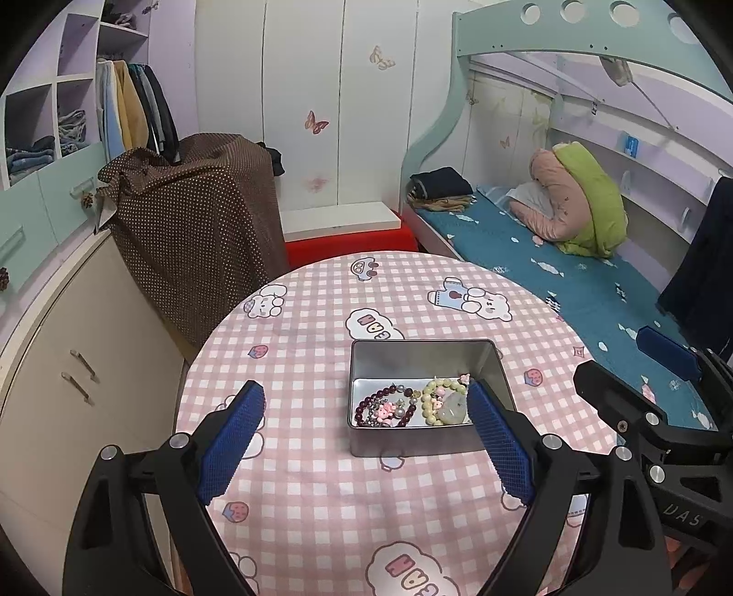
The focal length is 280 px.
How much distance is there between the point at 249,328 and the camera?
37.5 cm

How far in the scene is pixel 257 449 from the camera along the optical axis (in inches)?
9.61

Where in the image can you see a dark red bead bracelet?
[385,408]

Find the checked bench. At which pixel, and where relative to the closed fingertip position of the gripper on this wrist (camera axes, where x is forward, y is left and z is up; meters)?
(321, 495), offset (0.083, 0.042, -0.136)

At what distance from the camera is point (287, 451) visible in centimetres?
24.6

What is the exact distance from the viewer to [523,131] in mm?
1472

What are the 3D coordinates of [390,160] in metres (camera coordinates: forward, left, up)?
(1.483, -0.125, 0.848)

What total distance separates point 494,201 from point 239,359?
1.768 metres

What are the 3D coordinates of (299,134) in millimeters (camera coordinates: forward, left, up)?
(1260, 363, 911)

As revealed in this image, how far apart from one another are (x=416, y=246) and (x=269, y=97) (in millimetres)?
1130

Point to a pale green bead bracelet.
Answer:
[442, 404]

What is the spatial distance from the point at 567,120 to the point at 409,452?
226.9 cm

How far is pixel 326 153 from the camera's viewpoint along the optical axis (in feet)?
4.497

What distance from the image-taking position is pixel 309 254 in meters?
1.330

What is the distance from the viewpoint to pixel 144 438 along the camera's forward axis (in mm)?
621

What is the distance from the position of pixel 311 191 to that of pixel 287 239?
1.231 feet

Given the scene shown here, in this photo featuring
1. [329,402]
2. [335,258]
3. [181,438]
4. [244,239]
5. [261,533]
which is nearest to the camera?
[181,438]

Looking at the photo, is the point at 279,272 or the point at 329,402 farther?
the point at 279,272

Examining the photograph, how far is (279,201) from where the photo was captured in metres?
1.469

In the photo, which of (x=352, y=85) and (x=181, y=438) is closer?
(x=181, y=438)
